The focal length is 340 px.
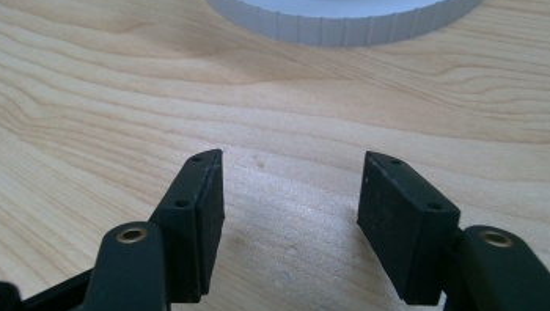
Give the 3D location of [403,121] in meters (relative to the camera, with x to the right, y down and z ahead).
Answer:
(0.050, -0.013, 0.134)

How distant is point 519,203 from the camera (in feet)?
0.371

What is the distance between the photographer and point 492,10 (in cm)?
16.7

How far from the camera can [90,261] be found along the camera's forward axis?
112mm

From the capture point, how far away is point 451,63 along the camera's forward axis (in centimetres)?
14.9

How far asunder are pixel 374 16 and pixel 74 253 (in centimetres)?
14.9

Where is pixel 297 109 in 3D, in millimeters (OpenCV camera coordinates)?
(9, -19, 141)

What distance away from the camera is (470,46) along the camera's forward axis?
0.507ft

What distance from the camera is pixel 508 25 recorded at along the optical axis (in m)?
0.160

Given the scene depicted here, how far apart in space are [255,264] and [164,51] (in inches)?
4.54

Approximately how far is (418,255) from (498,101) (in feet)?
0.316

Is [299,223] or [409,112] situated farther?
[409,112]

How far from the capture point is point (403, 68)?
0.150m

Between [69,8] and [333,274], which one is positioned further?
[69,8]

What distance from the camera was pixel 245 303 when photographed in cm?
10.1

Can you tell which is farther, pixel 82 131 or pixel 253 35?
pixel 253 35

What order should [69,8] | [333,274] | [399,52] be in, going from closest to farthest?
[333,274] < [399,52] < [69,8]

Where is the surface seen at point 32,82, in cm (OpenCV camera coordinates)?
(-11.8, -3.5, 16.2)

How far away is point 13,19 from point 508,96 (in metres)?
0.254

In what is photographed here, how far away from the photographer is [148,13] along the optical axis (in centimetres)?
18.6

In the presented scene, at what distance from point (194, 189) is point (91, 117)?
0.097 metres

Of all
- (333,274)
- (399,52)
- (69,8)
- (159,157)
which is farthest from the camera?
(69,8)

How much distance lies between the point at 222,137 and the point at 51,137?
0.075m
